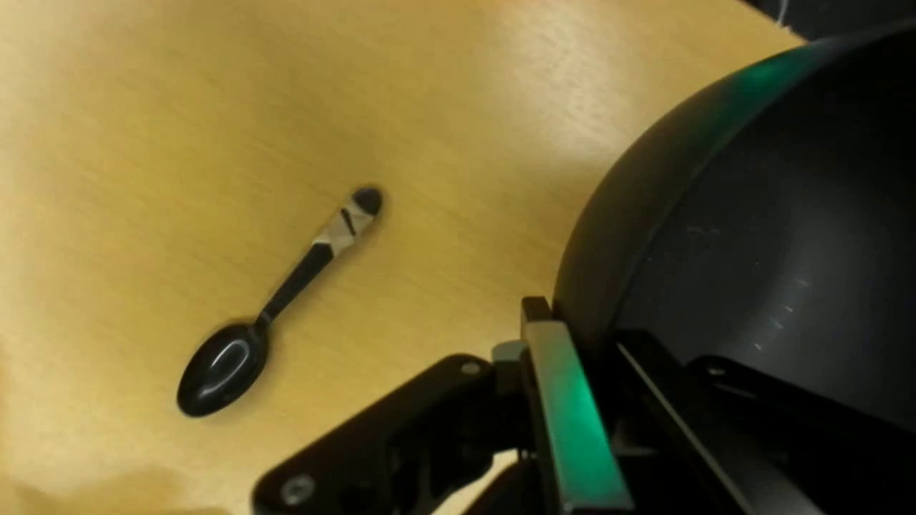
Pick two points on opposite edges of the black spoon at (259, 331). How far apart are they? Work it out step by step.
True size: about 15.3 cm
Opposite edges: (181, 410), (379, 212)
Apparent size = sqrt((379 - 181)^2 + (410 - 212)^2) = 280 px
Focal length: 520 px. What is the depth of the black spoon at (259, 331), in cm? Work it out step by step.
Depth = focal length * true size / apparent size = 520 * 15.3 / 280 = 28.4 cm
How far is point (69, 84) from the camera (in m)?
0.29
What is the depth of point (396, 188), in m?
0.30
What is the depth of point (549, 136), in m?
0.30
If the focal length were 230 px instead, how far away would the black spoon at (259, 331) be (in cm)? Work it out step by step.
Depth = focal length * true size / apparent size = 230 * 15.3 / 280 = 12.6 cm
